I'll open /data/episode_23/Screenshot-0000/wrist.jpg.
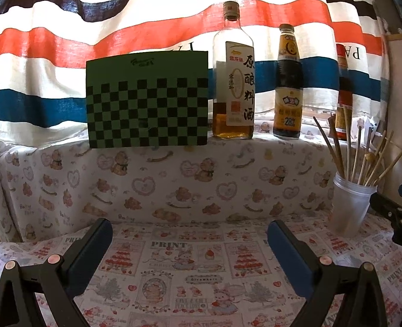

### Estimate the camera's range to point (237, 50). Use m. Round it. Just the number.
0.25

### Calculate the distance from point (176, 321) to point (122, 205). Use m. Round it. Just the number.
0.20

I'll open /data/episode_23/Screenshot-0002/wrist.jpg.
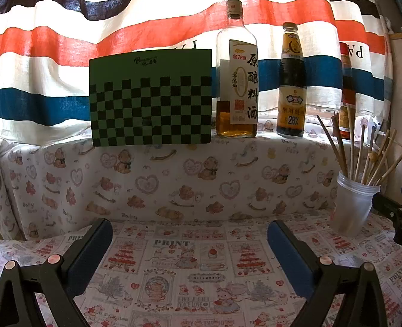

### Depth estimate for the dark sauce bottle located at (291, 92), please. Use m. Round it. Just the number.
0.30

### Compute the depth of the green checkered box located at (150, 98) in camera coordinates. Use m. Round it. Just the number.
0.23

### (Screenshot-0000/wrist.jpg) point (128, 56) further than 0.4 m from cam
No.

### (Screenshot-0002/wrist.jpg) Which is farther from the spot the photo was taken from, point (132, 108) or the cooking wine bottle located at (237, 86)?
cooking wine bottle located at (237, 86)

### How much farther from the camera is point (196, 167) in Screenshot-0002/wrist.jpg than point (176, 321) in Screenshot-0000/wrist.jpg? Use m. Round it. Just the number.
0.15

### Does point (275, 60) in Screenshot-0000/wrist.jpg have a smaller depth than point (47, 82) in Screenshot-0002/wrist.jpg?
No.

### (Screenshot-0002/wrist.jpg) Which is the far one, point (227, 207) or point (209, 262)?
point (227, 207)

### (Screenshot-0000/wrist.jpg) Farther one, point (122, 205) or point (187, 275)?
point (122, 205)

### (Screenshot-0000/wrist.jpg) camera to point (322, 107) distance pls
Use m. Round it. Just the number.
0.29

